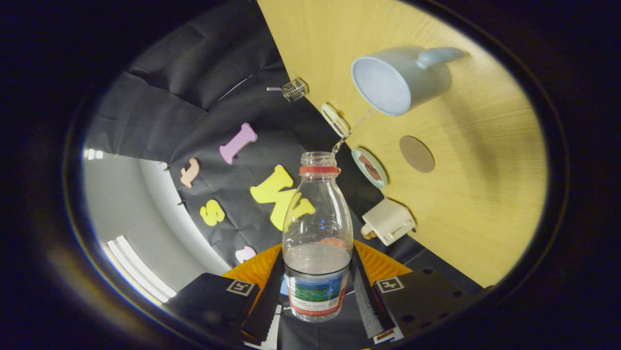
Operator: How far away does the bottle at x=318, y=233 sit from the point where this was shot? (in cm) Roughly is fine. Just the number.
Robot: 10
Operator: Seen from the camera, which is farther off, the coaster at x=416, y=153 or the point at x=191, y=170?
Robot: point at x=191, y=170
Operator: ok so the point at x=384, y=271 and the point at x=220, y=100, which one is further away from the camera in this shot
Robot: point at x=220, y=100
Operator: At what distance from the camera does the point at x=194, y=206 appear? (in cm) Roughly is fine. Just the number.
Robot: 103
